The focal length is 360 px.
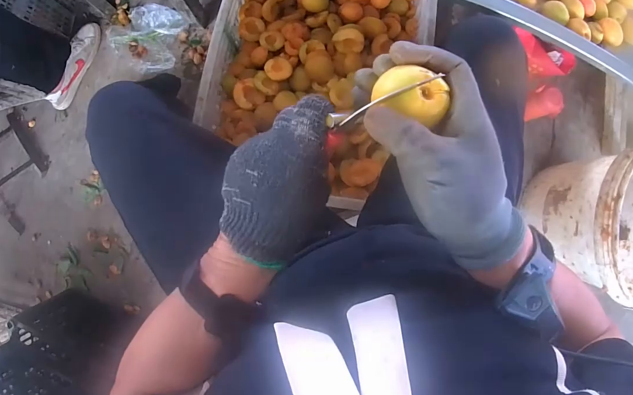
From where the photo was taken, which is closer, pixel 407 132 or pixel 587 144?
pixel 407 132

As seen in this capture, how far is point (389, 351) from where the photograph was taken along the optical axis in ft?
0.632

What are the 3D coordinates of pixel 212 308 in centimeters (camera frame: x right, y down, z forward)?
(-8.0, 8.4, 25.7)

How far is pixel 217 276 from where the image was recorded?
0.265 meters

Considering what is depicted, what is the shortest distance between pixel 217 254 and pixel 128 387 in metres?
0.149

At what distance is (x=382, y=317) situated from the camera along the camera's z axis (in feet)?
0.718

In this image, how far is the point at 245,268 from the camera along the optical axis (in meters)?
0.263

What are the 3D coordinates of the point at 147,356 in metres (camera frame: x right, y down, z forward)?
(-0.146, 0.131, 0.259)

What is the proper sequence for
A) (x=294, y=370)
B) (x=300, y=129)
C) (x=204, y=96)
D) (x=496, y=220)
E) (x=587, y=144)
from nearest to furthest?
(x=294, y=370) < (x=496, y=220) < (x=300, y=129) < (x=204, y=96) < (x=587, y=144)

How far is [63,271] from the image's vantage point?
76.5 cm

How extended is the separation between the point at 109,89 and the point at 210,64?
0.615ft

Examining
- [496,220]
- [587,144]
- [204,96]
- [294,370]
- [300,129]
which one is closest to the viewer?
[294,370]

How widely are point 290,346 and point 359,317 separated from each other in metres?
0.050

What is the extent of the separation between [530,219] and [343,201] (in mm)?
519

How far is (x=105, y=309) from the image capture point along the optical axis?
0.745 m

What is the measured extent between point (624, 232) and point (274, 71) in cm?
91.4

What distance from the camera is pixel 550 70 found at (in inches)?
25.27

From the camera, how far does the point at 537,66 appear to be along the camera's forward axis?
0.643 metres

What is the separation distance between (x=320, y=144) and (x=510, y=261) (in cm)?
14.9

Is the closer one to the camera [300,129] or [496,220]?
[496,220]

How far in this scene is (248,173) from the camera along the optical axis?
0.249 metres

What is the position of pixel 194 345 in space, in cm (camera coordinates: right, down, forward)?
(-9.8, 11.4, 25.3)
